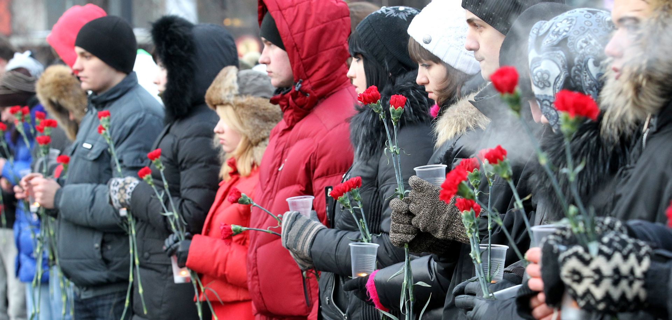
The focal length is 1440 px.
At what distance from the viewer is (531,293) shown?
122 inches

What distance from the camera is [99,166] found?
9.41 metres

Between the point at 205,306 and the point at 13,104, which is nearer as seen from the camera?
the point at 205,306

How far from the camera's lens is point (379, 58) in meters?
6.15

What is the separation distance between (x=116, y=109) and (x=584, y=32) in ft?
20.5

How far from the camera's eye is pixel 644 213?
9.61 ft

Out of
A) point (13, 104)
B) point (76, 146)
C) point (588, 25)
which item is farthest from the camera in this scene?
point (13, 104)

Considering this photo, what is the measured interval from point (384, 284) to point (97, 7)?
22.1ft

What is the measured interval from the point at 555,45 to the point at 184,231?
4796 millimetres

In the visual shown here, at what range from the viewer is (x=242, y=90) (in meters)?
8.35

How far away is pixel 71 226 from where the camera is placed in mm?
9398

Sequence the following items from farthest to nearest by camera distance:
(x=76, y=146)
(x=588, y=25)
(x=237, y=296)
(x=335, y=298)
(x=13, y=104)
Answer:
(x=13, y=104), (x=76, y=146), (x=237, y=296), (x=335, y=298), (x=588, y=25)

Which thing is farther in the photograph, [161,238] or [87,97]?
[87,97]

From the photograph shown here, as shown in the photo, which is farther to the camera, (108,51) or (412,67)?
(108,51)

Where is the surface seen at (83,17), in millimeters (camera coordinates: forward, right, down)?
(10594, -1861, -1051)

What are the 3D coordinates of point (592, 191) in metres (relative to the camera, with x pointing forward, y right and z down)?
(3.33, 0.60, 0.07)

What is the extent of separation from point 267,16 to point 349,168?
1.42 metres

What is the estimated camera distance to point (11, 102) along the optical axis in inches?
510

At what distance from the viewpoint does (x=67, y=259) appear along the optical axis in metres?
9.27

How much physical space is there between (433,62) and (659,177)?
2.53 meters

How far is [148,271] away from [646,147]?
592cm

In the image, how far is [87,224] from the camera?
9039 mm

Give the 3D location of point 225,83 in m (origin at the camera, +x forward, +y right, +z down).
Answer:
(8.22, -0.63, -0.44)
